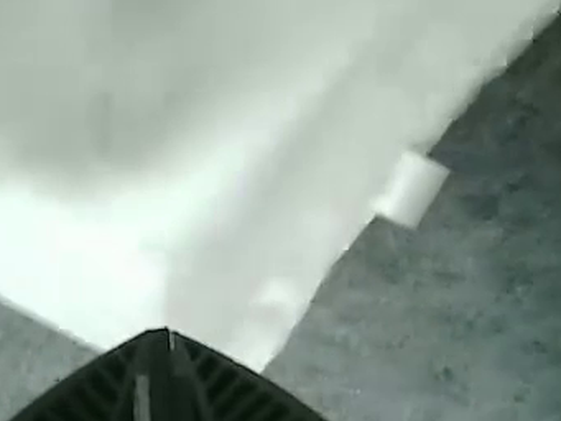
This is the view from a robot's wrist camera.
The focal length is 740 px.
<question>Tell me the distance between the camera and the surface at [132, 324].</question>
<answer>17.0 cm</answer>
<question>What's the camera depth reading for the surface at [68, 199]?</question>
<answer>15.4 cm</answer>
<question>What depth does the camera see the surface at [20, 25] at?</question>
<answer>13.9 cm</answer>
<question>Let me know the depth of the surface at [308, 101].</question>
<answer>15.4 cm</answer>
<question>Report the depth value at the surface at [130, 46].</question>
<answer>14.4 cm</answer>
<question>Find the depth of the surface at [282, 405].</question>
<answer>10.9 cm</answer>
<question>How far does the surface at [464, 96] lie from the point of view of this shot?</question>
<answer>15.9 cm</answer>
<question>how far away is the surface at [282, 405] from the surface at [130, 46]</question>
<answer>7.6 cm</answer>
